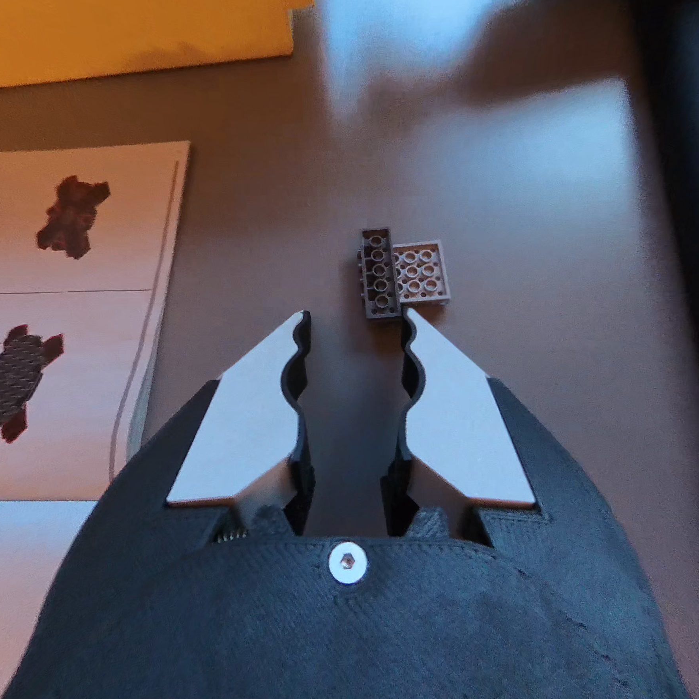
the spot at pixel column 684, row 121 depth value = 15.3 centimetres.
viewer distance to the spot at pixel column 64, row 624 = 5.0 centimetres.
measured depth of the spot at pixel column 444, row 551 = 5.2 centimetres.
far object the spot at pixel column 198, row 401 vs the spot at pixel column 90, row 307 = The spot at pixel column 90, row 307.
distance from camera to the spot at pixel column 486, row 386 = 8.9 centimetres.
